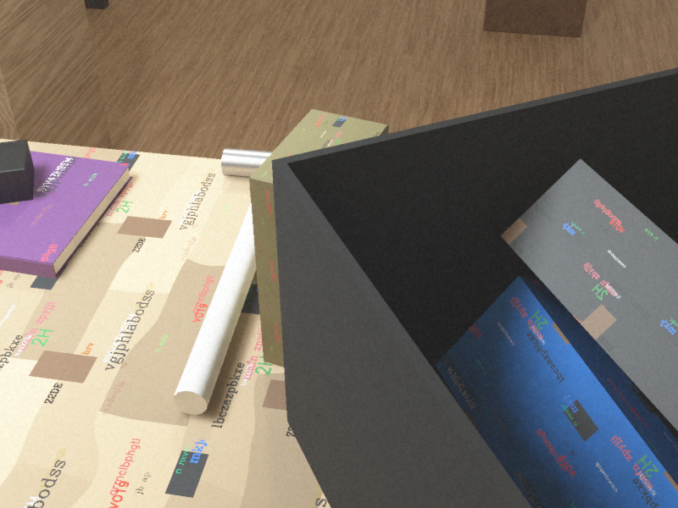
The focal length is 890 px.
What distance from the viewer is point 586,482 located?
502mm

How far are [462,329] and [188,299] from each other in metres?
0.236

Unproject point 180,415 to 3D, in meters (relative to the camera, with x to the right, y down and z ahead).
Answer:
(-0.115, 0.116, 0.640)

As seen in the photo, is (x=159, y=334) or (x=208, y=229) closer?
(x=159, y=334)

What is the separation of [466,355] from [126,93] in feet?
7.532

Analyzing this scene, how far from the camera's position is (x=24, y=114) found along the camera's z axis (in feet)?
5.741

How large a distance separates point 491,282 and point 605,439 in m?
0.160

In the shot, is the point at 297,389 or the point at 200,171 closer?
the point at 297,389

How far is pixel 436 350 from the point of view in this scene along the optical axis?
64.7 cm

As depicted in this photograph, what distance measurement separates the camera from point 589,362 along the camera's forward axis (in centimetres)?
52.0

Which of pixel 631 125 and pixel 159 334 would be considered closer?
pixel 631 125

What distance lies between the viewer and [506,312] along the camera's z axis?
0.562 m

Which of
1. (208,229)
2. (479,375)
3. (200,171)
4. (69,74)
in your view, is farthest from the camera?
(69,74)

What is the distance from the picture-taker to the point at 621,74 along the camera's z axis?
9.100ft

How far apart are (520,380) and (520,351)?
0.018m

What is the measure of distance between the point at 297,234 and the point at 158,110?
7.260 ft

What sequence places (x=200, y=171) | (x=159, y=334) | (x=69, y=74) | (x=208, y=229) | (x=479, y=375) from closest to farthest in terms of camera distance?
(x=479, y=375), (x=159, y=334), (x=208, y=229), (x=200, y=171), (x=69, y=74)

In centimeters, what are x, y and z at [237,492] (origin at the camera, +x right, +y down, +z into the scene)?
(-6.7, 15.8, 58.8)

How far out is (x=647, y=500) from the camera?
18.68 inches

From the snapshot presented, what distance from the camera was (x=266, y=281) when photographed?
62.8cm

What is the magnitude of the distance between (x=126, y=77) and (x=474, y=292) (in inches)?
92.30

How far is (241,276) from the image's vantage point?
2.382 feet

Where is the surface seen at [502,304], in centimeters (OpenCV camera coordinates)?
(10.4, 3.2, 56.5)
